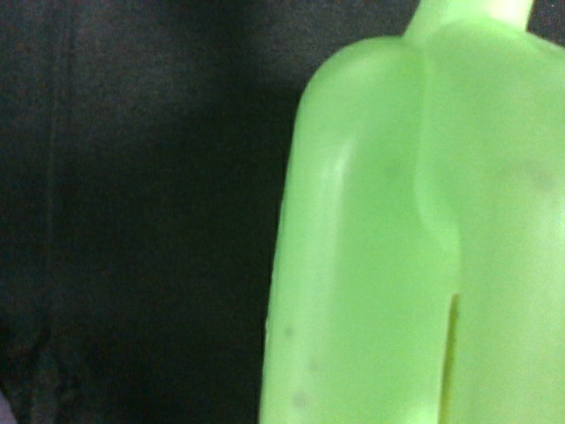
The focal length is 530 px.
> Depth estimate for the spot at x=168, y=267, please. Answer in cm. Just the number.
17.1
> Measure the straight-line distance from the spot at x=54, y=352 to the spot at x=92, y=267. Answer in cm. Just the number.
2.9
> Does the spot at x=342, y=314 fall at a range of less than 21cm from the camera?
Yes.
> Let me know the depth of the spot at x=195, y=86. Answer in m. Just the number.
0.170
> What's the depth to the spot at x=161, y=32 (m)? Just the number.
0.170
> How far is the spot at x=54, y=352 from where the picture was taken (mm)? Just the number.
171
